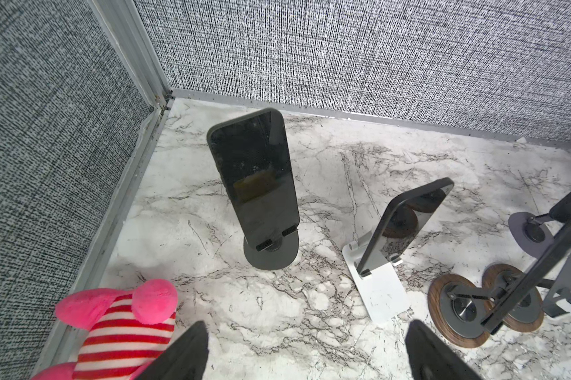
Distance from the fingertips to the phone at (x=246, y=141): 15.9 cm.
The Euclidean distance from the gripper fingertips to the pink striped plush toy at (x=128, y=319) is 22.3 cm.
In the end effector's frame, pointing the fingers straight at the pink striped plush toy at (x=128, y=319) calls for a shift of 17.4 cm to the left and 10.5 cm down.
